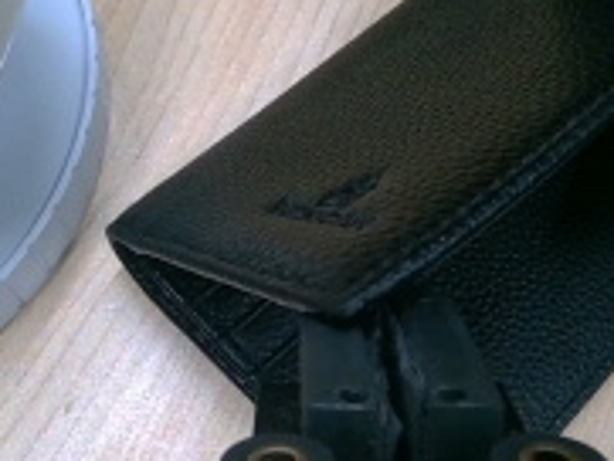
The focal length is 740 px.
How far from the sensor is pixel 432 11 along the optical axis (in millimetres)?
172

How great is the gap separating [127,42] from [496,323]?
4.65 inches

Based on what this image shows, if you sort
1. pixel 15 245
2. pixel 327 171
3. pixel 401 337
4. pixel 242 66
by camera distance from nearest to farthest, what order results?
1. pixel 401 337
2. pixel 327 171
3. pixel 15 245
4. pixel 242 66

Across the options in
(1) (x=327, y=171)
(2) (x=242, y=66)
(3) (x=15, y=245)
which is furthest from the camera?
(2) (x=242, y=66)

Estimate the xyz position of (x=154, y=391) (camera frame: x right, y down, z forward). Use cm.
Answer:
(-3.4, 3.6, 16.0)

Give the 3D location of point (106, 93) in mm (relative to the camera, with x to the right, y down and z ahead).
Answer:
(-49, -33, 183)

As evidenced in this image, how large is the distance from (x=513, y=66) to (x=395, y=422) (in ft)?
0.245

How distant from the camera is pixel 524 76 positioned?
0.414 ft

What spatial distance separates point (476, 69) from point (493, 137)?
3.0 centimetres

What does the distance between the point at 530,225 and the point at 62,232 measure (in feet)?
0.354

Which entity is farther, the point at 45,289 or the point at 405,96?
the point at 45,289

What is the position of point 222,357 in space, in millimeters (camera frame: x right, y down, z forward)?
(-18, 27, 151)

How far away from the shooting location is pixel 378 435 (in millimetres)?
77

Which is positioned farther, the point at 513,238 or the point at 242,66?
the point at 242,66

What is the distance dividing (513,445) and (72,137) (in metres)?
0.129

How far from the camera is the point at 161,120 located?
0.188 meters

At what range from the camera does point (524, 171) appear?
10.1 cm

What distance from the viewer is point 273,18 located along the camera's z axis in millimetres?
204

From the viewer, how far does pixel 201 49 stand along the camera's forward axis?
7.80 inches

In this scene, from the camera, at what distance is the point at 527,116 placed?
113mm

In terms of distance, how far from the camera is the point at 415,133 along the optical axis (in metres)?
0.124

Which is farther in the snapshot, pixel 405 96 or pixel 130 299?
pixel 130 299

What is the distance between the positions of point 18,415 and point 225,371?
0.150ft
